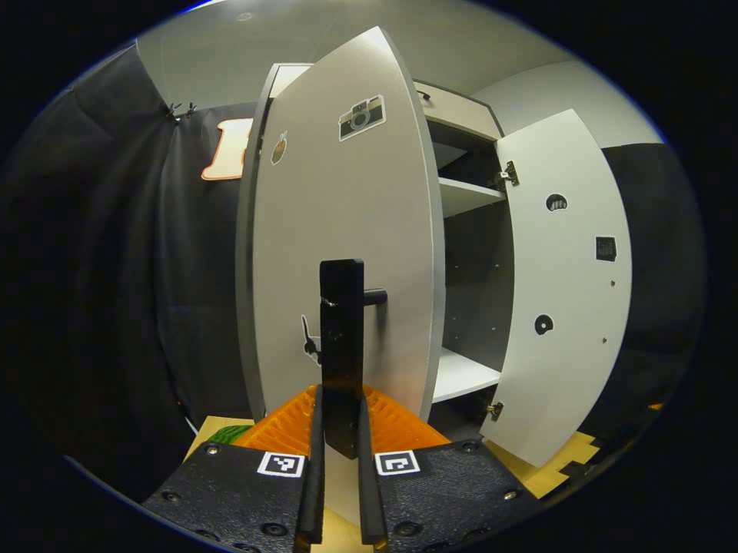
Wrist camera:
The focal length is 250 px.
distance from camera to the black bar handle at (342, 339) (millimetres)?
110 millimetres.

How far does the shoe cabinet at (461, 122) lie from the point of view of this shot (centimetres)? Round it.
41 centimetres.

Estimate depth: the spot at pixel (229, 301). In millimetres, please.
672 millimetres.

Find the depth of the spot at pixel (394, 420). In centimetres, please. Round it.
9 centimetres.

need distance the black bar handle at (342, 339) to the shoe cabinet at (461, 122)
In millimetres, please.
555 millimetres.

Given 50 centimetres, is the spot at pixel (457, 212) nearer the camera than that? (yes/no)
No.

